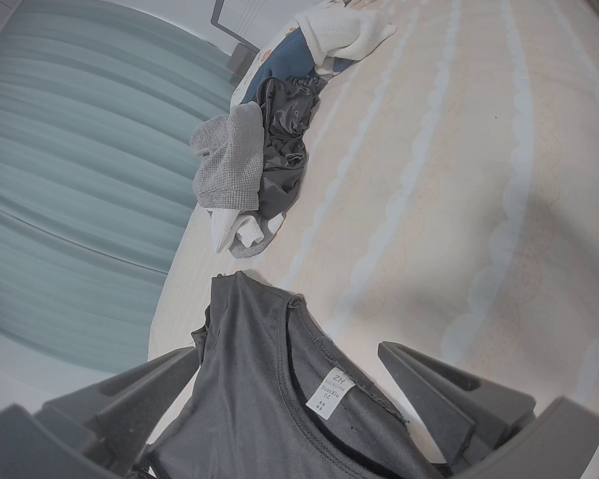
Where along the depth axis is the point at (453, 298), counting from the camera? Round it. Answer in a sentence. The z-distance from the camera to the point at (453, 298) is 0.09 metres.
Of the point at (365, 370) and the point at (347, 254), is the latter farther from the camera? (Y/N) Y.
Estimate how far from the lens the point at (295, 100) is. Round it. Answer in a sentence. The camera sees the point at (295, 100) at a depth of 0.28 metres.
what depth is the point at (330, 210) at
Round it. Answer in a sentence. The point at (330, 210) has a depth from the camera of 0.19 metres.
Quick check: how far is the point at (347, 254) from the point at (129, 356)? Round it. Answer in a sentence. The actual distance between the point at (347, 254) and the point at (129, 356) is close to 2.57 metres.
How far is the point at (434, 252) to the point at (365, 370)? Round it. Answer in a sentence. Taking depth into account, the point at (434, 252) and the point at (365, 370) are 0.09 metres apart.
